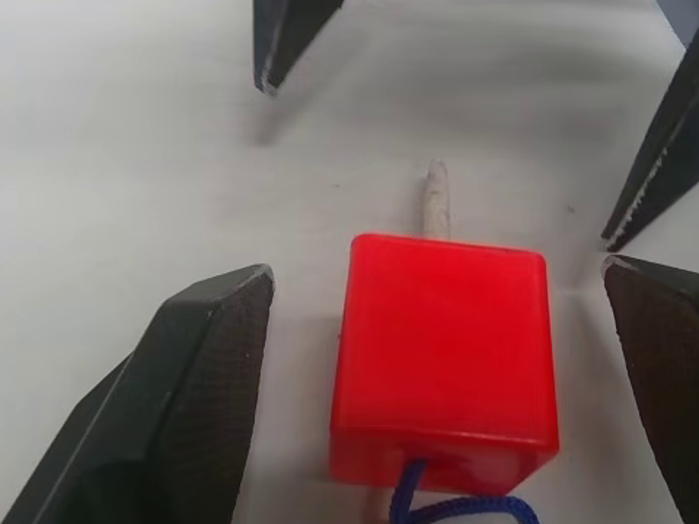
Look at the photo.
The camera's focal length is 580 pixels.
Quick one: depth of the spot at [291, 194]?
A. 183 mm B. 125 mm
B
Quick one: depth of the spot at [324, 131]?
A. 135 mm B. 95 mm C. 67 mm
A
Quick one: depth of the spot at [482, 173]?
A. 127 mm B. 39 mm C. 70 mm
A
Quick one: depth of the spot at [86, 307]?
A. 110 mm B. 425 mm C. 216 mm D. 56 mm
A
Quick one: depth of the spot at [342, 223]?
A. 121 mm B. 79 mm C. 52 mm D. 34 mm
A
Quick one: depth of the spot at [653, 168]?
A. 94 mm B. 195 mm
A
